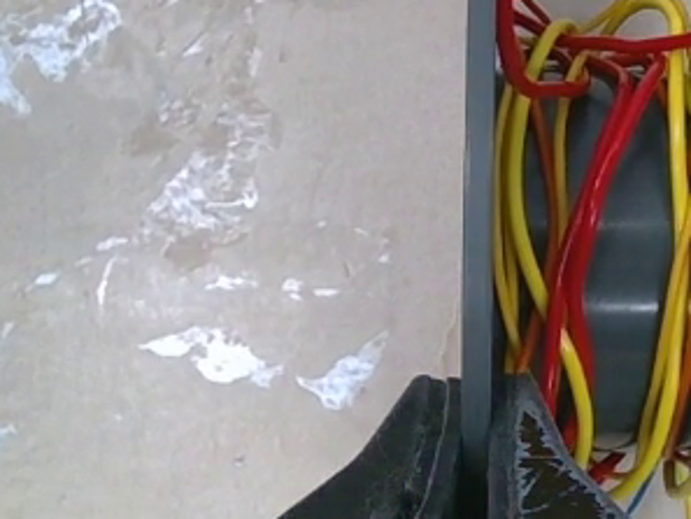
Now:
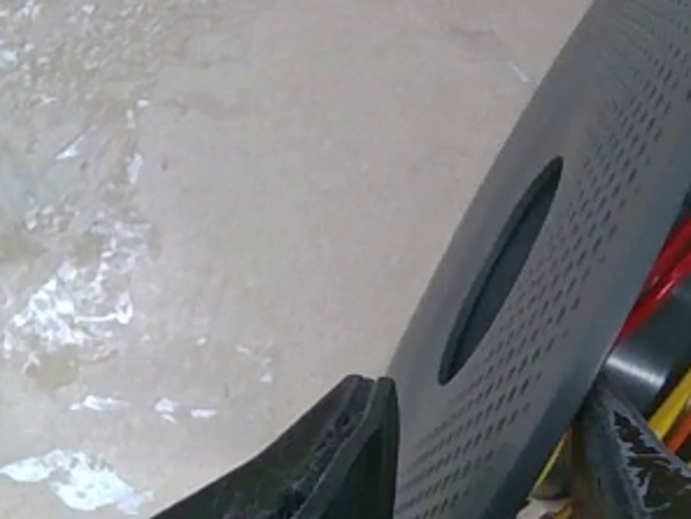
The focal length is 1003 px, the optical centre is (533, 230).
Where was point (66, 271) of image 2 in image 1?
[196, 160]
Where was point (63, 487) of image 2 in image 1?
[202, 361]
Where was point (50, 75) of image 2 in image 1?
out of view
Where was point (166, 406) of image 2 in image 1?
[291, 285]
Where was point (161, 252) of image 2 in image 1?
[282, 140]
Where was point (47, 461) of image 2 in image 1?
[187, 338]
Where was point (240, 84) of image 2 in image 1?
out of view
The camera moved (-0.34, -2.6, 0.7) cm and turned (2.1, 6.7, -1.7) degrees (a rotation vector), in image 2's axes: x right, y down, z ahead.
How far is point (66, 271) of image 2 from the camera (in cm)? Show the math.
Same point in image 1: (196, 160)
Lens distortion: small
Without the rotation = (196, 160) rotated by (-2.1, -6.7, 1.7) degrees = (62, 182)
Shift in y = 182 − 271 = -89 px
Pixels from centre = 182 − 230 = -48 px
Depth = (focal length × move down − pixels from centre × move ahead) / shift = (1003 × (-2.6) − (-48) × 0.7) / (-89) = (-2607.8 − (-33.6)) / (-89) = -2574.2 / (-89) = 28.9 cm
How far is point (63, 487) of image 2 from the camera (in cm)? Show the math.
Same point in image 1: (202, 361)
Lens distortion: small
Without the rotation = (202, 361) rotated by (-2.1, -6.7, 1.7) degrees = (59, 394)
Shift in y = 394 − 487 = -93 px
Pixels from centre = 394 − 230 = 164 px
Depth = (focal length × move down − pixels from centre × move ahead) / shift = (1003 × (-2.6) − 164 × 0.7) / (-93) = (-2607.8 − 114.8) / (-93) = -2722.6 / (-93) = 29.3 cm
